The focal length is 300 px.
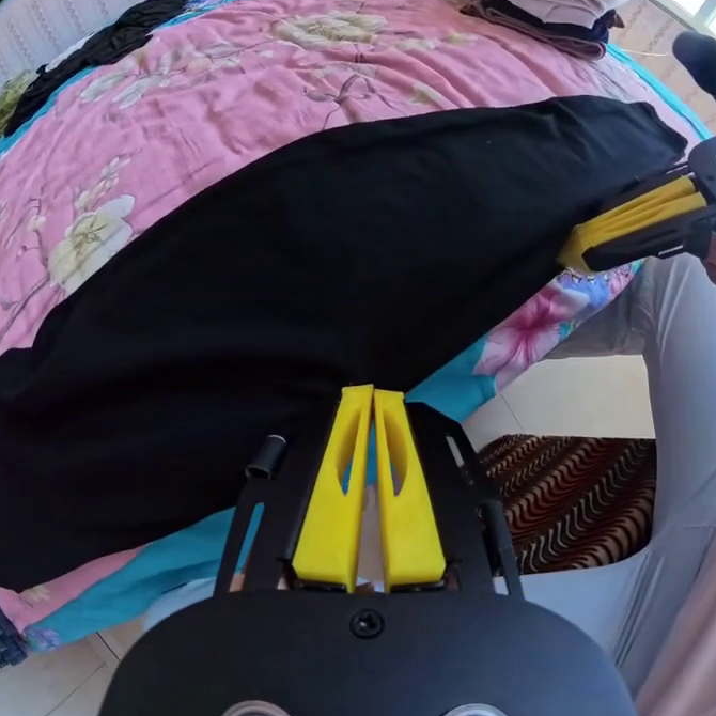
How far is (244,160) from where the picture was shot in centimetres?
21.6

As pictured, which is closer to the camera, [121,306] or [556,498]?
[121,306]

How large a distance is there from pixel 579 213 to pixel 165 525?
1.396ft

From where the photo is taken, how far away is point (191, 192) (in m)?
0.206

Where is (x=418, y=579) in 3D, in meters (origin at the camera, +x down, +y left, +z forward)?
(0.049, -0.013, 0.054)

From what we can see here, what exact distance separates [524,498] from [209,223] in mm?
539

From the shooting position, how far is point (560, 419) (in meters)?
0.804

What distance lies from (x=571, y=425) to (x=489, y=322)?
858mm

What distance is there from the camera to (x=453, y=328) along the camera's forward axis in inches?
8.34

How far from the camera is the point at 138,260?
169 mm

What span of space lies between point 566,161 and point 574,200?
50 mm

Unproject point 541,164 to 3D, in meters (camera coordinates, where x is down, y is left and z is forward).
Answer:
(-0.188, -0.167, 0.220)

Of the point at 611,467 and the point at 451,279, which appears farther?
the point at 611,467

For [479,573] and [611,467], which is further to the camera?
[611,467]

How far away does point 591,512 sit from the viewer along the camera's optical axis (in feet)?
0.893

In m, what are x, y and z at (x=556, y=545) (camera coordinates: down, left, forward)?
(0.222, -0.238, 0.267)

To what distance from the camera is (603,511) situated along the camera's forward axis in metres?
0.259

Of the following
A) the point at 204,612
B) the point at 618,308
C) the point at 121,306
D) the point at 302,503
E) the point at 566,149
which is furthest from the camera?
the point at 618,308

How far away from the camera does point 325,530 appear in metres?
0.066

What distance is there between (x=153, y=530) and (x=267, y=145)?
1.017 feet

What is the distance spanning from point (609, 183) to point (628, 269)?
0.425 feet

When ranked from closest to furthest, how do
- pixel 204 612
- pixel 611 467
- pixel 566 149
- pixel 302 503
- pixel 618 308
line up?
pixel 204 612, pixel 302 503, pixel 566 149, pixel 611 467, pixel 618 308

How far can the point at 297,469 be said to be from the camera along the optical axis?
0.271 ft
